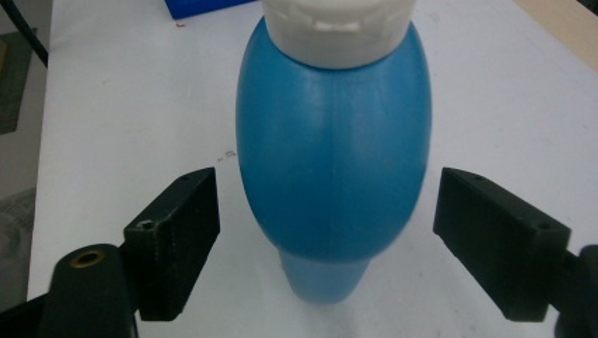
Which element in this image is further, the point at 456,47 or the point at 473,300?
the point at 456,47

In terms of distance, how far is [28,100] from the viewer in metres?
1.193

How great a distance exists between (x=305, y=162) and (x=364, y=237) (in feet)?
0.080

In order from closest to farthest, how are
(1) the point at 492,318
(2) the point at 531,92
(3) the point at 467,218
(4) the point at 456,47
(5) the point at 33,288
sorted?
(3) the point at 467,218 → (1) the point at 492,318 → (5) the point at 33,288 → (2) the point at 531,92 → (4) the point at 456,47

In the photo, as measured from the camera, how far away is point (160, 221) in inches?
2.66

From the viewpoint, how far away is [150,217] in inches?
2.75

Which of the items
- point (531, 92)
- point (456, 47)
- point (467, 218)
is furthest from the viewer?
point (456, 47)

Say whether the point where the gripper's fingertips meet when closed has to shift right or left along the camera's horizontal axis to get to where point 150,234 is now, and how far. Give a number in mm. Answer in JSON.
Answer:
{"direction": "left", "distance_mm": 40}

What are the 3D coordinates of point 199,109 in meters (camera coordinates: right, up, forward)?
(-0.092, 0.055, 0.285)

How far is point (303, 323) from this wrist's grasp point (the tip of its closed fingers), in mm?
126

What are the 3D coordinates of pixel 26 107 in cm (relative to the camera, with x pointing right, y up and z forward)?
(-105.4, 23.6, 117.8)

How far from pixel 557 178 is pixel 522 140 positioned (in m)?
0.038

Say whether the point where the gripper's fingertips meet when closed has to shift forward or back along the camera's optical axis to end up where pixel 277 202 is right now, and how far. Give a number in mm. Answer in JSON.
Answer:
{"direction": "back", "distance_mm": 38}

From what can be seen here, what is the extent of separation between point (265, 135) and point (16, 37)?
1.924 m

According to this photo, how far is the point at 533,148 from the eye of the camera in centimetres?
24.7

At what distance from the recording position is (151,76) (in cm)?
30.8

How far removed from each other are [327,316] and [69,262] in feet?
0.554

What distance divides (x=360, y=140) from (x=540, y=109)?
0.286 m

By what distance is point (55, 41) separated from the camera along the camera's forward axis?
0.343 metres

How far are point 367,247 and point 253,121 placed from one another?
0.042 metres

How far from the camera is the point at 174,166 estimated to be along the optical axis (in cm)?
25.7

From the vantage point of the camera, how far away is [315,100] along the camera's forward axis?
0.064 m

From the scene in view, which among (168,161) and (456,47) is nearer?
(168,161)

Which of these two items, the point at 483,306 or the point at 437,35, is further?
the point at 437,35

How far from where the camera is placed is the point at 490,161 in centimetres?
24.4

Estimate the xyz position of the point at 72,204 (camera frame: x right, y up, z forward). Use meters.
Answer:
(-0.182, -0.029, 0.245)

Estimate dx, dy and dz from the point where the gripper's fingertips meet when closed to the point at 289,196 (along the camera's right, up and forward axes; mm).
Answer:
(-11, 0, -41)
